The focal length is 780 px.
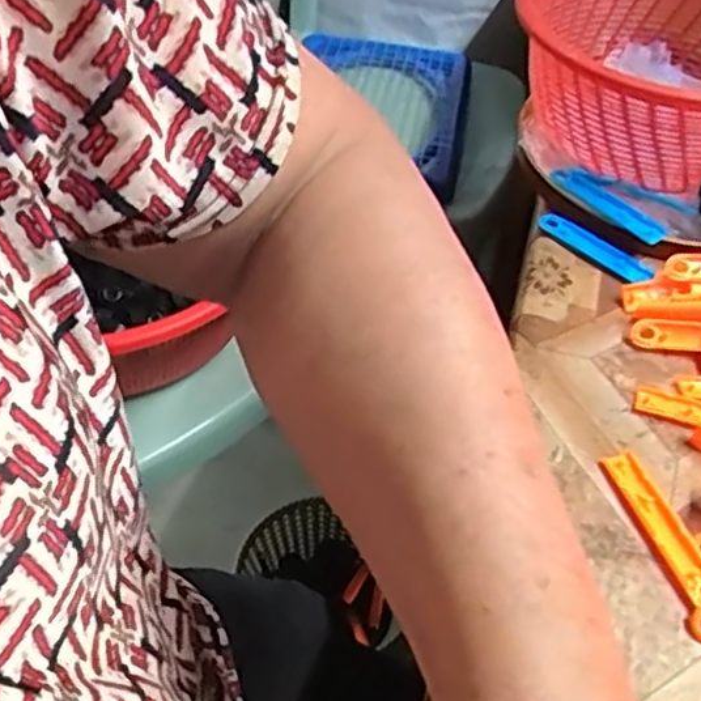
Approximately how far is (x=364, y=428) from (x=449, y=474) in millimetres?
36

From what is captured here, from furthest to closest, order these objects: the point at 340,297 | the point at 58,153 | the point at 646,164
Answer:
the point at 646,164
the point at 340,297
the point at 58,153

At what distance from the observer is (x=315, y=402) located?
25.5 cm

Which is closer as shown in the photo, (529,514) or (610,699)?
(610,699)

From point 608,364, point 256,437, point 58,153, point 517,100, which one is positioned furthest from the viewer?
point 256,437

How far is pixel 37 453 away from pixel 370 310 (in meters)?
0.102

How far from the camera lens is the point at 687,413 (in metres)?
0.357

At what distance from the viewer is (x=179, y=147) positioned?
0.776 feet

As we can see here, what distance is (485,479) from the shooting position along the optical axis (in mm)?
201

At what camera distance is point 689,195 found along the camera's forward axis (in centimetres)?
43.5

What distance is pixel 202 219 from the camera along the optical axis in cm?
25.0

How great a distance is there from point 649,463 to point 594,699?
19.4 cm

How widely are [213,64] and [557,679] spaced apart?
7.42 inches

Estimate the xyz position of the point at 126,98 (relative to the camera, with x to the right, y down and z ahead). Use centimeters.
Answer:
(-5.9, -6.5, 21.2)

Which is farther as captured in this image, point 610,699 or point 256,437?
point 256,437

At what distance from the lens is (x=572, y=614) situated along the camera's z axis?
17.8 cm

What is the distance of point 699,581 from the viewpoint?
0.978 ft

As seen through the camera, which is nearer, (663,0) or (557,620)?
(557,620)

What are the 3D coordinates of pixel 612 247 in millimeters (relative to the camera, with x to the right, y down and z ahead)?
(141, -55, 425)

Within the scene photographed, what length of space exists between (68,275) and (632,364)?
0.267 metres

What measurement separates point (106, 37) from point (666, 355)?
29.2 centimetres

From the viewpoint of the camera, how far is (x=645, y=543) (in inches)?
12.29

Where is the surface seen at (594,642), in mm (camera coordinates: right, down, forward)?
(56, 67, 174)
